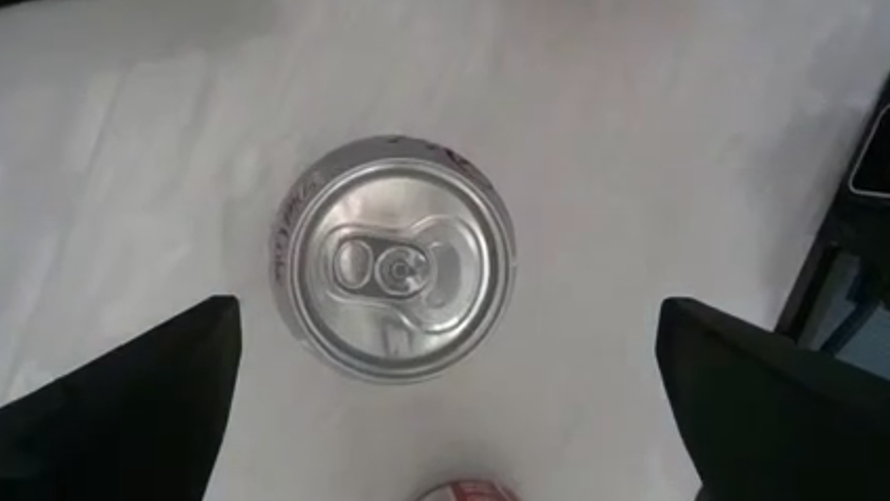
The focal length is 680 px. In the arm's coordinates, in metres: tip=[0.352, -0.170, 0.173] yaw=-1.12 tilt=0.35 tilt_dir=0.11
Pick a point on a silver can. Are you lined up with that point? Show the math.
Silver can: at (392, 245)
Where the gripper would land: (380, 290)
Gap right in the picture ≈ 0.003 m
Gap up in the picture ≈ 0.011 m
Picture right, in the arm's axes = (cos(yaw), sin(yaw)) = (cos(-1.12), sin(-1.12)) = (0.436, -0.900)
Picture up, in the arm's axes = (-sin(yaw), cos(yaw)) = (0.900, 0.436)
Move = gap right * picture right + gap up * picture up = 0.003 * (0.436, -0.900) + 0.011 * (0.900, 0.436) = (0.011, 0.002) m
Target = tip + move = (0.352, -0.170) + (0.011, 0.002) = (0.363, -0.168) m
Length of the move = sqrt(0.011^2 + 0.002^2) = 0.011 m
Lined up (within 0.02 m)? 0.011 < 0.02, so yes
